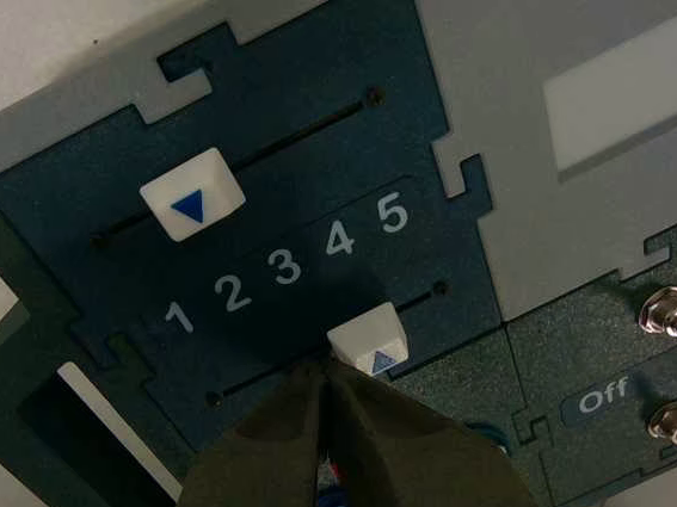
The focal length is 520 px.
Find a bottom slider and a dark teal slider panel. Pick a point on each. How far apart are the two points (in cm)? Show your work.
Bottom slider: pixel (367, 341), depth: about 13.4 cm
Dark teal slider panel: pixel (82, 179), depth: about 11.1 cm
Difference across the image: about 7.5 cm
Depth difference = 13.4 - 11.1 = 2.3 cm
Straight-line distance = sqrt(difference across the image^2 + depth difference^2) = sqrt(7.5^2 + 2.3^2) = 7.8 cm
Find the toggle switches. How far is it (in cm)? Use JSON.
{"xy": [672, 315], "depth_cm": 15.5}
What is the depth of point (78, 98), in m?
0.104
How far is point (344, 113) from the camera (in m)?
0.115
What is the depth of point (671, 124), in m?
0.133
